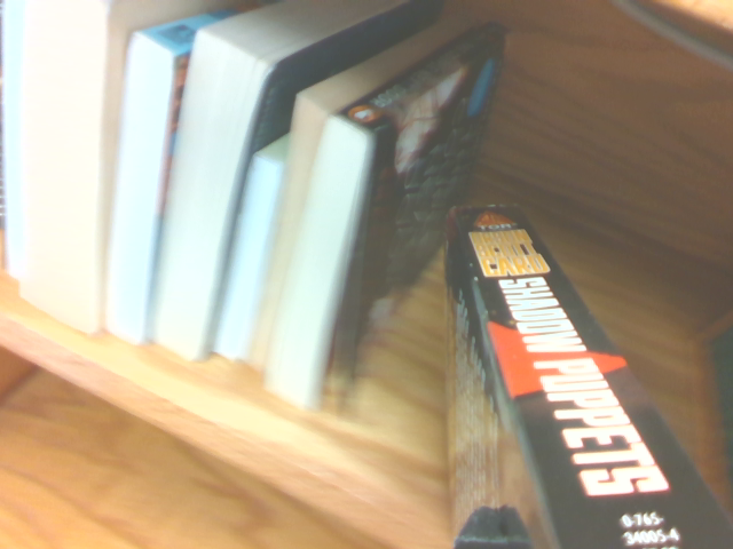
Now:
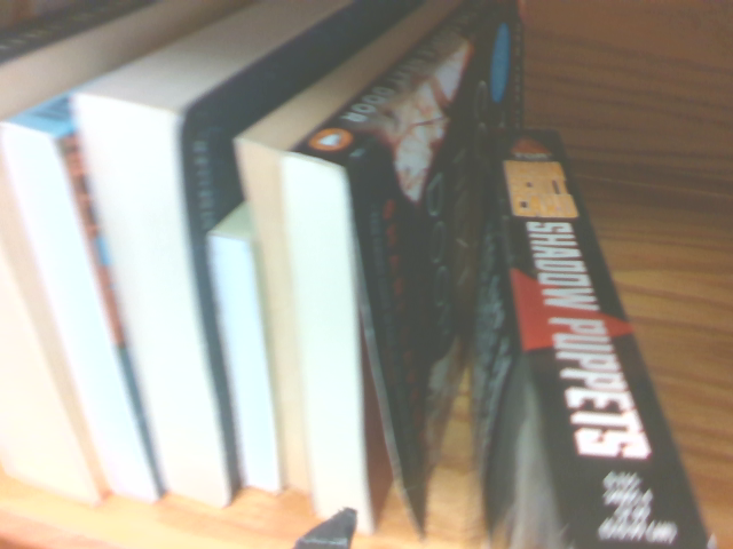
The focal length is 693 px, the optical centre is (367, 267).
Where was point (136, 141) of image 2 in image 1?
[232, 75]
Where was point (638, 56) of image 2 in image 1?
[581, 114]
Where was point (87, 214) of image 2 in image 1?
[175, 115]
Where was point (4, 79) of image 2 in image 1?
[143, 0]
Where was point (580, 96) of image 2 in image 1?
[528, 132]
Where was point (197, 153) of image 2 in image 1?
[269, 96]
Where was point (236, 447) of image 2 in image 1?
[217, 318]
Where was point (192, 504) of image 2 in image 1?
[169, 353]
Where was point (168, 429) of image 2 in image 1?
[171, 291]
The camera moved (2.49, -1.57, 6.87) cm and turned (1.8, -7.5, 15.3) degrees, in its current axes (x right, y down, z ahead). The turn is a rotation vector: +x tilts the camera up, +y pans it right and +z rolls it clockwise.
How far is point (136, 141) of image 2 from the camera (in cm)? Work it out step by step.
Same point in image 1: (232, 75)
Lens distortion: small
Without the rotation = (232, 75) rotated by (-1.8, 7.5, -15.3) degrees = (282, 131)
Parallax in x = 282 − 136 = 146 px
Pixels from centre = 282 − 367 = -85 px
Depth = (focal length × move right − pixels from centre × move ahead) / parallax = (693 × 2.49 − (-85) × 6.87) / 146 = (1725.57 − (-583.95)) / 146 = 2309.52 / 146 = 15.8 cm
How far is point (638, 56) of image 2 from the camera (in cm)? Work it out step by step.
Same point in image 1: (581, 114)
Lens distortion: small
Without the rotation = (581, 114) rotated by (-1.8, 7.5, -15.3) degrees = (634, 65)
Parallax in y = 65 − 56 = 9 px, too small to triangulate
Estimated depth ≈ 38.5 cm
